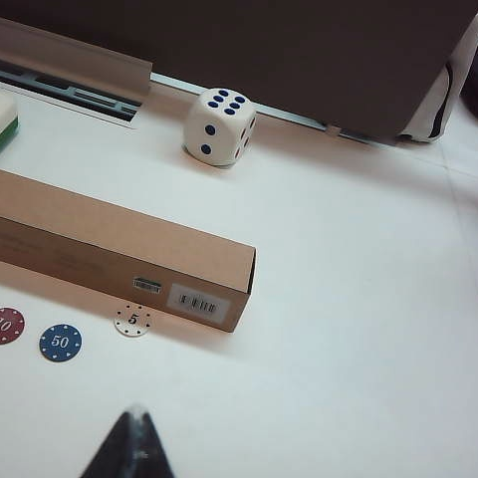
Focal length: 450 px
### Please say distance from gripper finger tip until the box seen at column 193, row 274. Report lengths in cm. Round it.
34

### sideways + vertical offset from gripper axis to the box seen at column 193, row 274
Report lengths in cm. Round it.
right: 2 and down: 17

